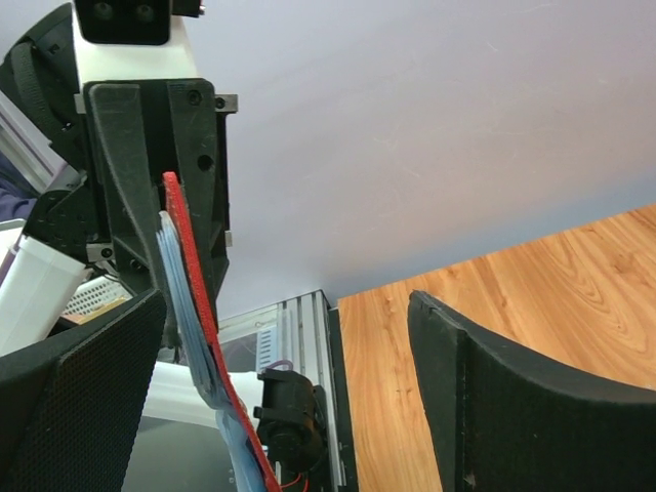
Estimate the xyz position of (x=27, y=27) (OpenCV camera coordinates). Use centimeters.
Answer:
(-37.5, -27.3, 52.2)

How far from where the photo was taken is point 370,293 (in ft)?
2.587

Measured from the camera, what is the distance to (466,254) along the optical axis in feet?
2.639

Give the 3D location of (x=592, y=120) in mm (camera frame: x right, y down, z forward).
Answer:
(393, -187, 672)

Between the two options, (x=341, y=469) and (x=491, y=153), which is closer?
(x=341, y=469)

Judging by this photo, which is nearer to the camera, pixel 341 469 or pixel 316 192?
pixel 341 469

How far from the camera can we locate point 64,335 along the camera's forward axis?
3.90 inches

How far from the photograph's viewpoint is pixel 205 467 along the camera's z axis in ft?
2.081

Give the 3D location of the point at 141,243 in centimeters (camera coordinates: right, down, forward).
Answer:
(-9.0, -0.1, 20.8)

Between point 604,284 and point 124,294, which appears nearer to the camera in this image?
point 604,284

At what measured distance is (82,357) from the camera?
0.302 feet

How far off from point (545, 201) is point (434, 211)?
0.612ft

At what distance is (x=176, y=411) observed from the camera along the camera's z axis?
467mm

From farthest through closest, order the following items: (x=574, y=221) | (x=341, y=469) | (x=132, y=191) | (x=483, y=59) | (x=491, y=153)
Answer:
(x=574, y=221) → (x=491, y=153) → (x=483, y=59) → (x=341, y=469) → (x=132, y=191)

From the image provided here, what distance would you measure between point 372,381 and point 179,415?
11.47 inches

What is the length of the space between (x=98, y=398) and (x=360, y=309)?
0.683 meters

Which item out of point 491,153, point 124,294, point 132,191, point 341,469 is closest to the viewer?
point 132,191

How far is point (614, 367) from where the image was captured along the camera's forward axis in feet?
1.811

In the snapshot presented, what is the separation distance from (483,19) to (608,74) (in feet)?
0.675

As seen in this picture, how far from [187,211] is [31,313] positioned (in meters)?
0.271

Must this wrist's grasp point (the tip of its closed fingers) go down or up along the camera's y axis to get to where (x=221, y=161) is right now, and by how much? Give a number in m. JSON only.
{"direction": "up", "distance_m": 0.064}

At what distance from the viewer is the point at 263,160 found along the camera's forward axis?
2.183 ft

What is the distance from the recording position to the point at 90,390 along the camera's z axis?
9.5cm

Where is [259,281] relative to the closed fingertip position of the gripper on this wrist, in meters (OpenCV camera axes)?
(-0.112, 0.046, 0.659)

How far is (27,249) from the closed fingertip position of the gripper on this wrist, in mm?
279

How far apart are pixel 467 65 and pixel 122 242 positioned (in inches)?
21.60

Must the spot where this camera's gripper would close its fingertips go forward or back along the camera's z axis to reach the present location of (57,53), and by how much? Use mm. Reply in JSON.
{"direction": "forward", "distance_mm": 96}
